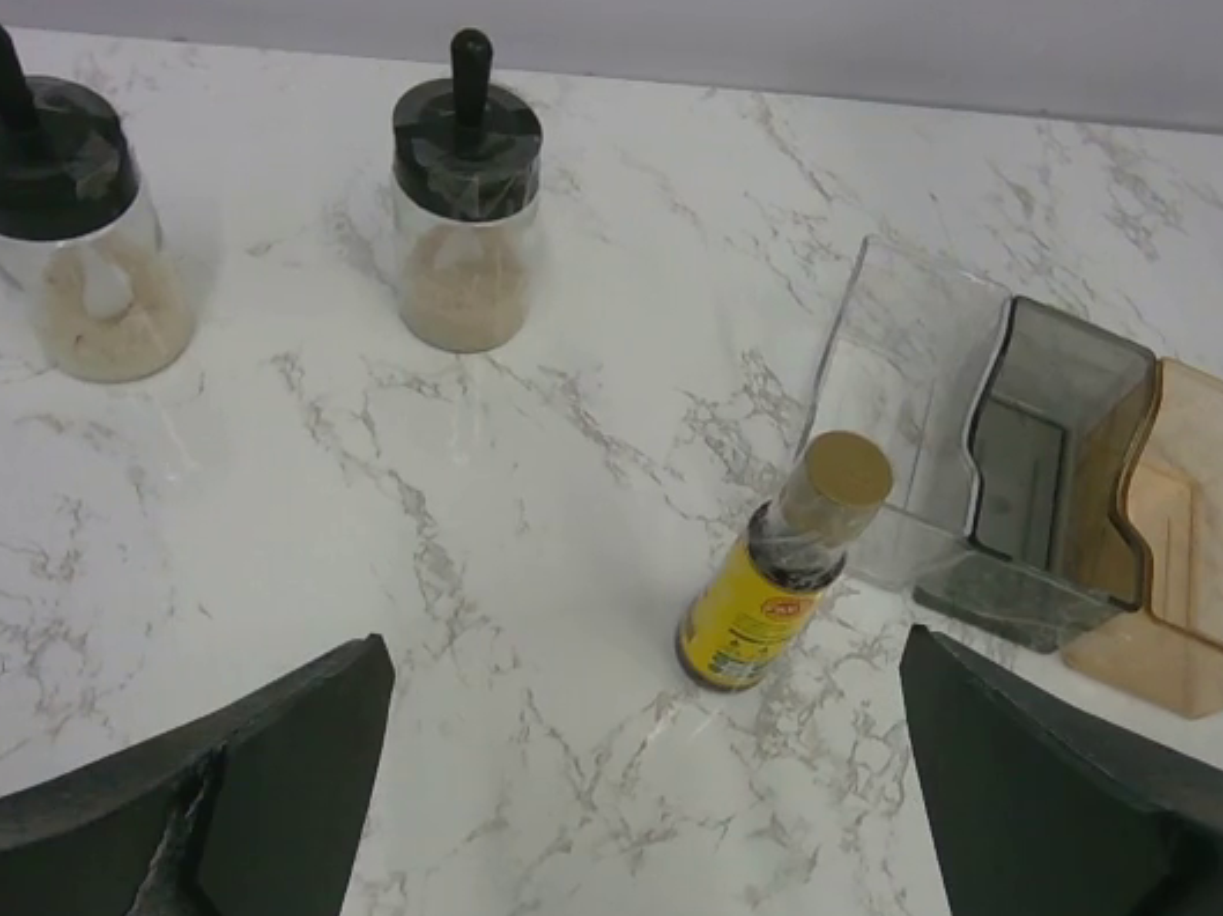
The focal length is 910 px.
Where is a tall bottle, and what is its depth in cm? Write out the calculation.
Location: (768, 586)
Opposite edges: (745, 534), (825, 589)
Size in pixels = sqrt((825 - 745)**2 + (589 - 534)**2) = 97 px
Actual size ~ 3.3 cm
Depth = focal length * actual size / size in pixels = 910 * 3.3 / 97 = 31.0 cm
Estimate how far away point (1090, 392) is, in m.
0.49
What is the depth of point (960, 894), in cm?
12.3
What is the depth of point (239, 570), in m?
0.38
